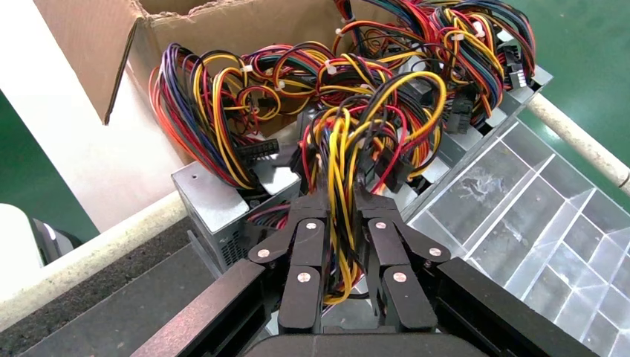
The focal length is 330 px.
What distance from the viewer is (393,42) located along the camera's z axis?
35.8cm

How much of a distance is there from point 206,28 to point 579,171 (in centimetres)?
56.8

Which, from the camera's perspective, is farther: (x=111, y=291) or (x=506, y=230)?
(x=506, y=230)

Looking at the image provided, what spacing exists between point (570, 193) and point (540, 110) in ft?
0.474

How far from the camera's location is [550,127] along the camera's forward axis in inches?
20.90

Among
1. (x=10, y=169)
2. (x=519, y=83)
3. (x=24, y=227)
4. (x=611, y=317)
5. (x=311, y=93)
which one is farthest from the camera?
(x=10, y=169)

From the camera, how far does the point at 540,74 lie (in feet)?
1.359

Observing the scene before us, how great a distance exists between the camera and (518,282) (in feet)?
1.488

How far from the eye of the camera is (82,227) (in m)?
1.022

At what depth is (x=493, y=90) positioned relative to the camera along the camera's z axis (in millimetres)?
299

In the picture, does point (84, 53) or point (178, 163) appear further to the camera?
point (178, 163)

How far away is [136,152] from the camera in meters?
0.504

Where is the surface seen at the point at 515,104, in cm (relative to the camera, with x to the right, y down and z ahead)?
(23.7, -9.3, 38.5)

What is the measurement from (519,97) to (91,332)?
1.741 feet

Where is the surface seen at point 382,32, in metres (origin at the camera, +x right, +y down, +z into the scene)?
(0.071, -0.162, 0.349)

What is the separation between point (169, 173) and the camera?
49.7 centimetres

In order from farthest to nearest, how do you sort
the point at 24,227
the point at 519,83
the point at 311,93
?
the point at 24,227 → the point at 519,83 → the point at 311,93

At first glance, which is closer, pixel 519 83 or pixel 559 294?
pixel 519 83

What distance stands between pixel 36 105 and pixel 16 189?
76.8 cm

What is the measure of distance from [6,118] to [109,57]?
123.0 cm

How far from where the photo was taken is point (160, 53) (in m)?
0.297

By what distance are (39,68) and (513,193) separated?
811 millimetres

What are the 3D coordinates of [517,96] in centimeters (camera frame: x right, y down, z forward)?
(24.1, -10.3, 38.7)
